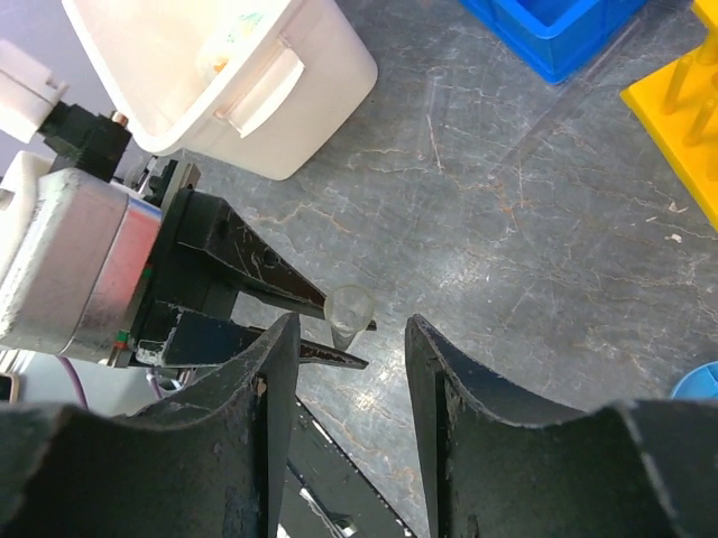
Which side border of the image, right or left, has less space between it and the blue compartment bin @ [557, 34]?
Options: right | left
Answer:
right
If the camera image were accidentally flipped horizontally twice, which side of the gripper would the blue lid @ [699, 386] be on, right or left?
Options: right | left
Answer:
right
Nudging the blue lid @ [699, 386] sideways with fingers on its left side in the camera's view: toward the gripper or away from the gripper?
Options: away from the gripper | toward the gripper
Answer:
away from the gripper
If the robot shifts sideways to the camera's left, does it go toward or away from the blue compartment bin @ [557, 34]?
Options: away from | toward
Answer:
away from
